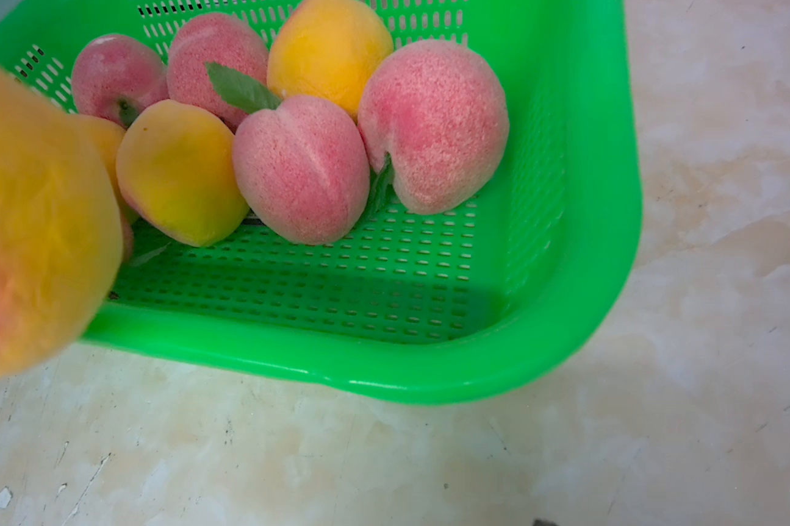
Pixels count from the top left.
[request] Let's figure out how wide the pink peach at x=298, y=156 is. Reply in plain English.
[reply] Probably around 0.069 meters.
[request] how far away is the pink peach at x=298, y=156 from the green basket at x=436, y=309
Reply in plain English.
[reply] Straight line: 0.102 meters.
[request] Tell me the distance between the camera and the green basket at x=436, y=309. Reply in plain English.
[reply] 0.224 meters.
